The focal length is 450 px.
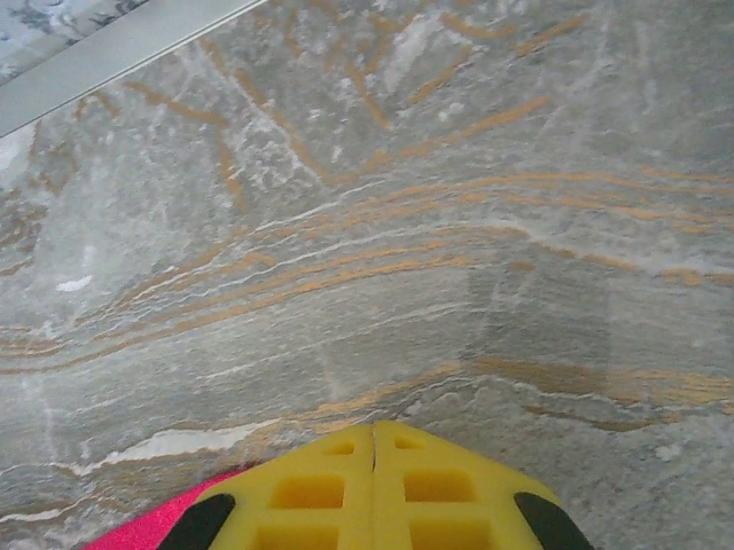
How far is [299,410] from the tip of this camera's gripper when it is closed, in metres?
0.024

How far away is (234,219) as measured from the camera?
117 mm

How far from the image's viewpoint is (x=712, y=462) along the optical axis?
82mm

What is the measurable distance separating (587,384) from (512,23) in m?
0.078

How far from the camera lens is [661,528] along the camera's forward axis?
0.084 meters

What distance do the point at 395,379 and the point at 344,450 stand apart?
0.025 meters

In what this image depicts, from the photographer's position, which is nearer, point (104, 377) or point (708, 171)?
point (708, 171)

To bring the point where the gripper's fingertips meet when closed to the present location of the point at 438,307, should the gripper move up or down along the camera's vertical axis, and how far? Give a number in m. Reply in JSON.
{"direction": "up", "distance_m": 0.028}

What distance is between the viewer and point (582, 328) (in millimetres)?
89

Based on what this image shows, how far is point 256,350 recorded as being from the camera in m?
0.113

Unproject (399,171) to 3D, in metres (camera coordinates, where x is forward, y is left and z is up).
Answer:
(0.103, -0.007, 0.024)

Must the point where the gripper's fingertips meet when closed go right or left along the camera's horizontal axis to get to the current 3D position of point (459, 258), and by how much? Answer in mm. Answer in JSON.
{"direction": "right", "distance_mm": 19}

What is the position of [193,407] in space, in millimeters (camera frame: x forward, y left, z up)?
(119, 47, -35)

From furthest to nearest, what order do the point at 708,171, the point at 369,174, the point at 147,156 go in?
the point at 147,156, the point at 369,174, the point at 708,171

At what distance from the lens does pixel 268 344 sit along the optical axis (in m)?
0.112

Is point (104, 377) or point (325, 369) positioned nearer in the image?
point (325, 369)

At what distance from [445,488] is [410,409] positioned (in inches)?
1.10

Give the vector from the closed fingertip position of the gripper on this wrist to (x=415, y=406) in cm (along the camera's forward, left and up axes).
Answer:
(0.6, -0.9, 0.6)

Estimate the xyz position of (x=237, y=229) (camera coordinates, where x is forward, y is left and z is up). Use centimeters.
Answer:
(11.7, 3.4, 1.2)

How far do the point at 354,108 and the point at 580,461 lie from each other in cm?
9.2

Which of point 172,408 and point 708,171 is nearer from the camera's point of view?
point 708,171

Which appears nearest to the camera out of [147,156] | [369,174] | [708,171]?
[708,171]

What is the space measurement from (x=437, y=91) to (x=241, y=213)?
5.7 centimetres

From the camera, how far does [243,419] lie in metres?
0.114

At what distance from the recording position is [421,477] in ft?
0.236

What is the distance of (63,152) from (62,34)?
4.1cm

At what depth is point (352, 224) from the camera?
0.348ft
